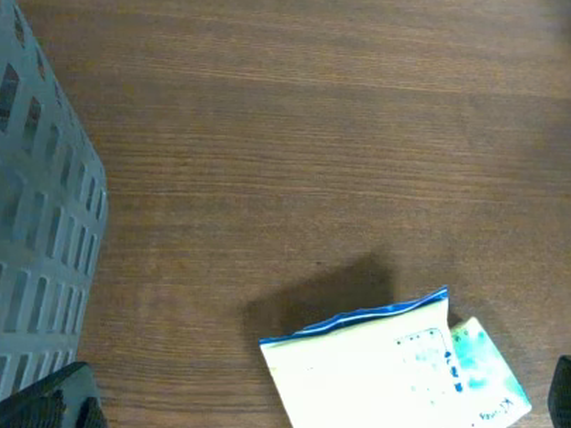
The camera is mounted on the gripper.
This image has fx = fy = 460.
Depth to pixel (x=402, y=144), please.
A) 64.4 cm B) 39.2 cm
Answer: B
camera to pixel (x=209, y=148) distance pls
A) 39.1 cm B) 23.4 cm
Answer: A
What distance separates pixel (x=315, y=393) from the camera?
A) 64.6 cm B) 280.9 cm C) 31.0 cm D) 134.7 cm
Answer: C
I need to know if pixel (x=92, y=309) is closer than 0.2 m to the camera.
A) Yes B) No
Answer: B
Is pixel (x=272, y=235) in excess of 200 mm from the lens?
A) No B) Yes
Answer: B
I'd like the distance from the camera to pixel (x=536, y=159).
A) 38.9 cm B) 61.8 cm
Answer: A
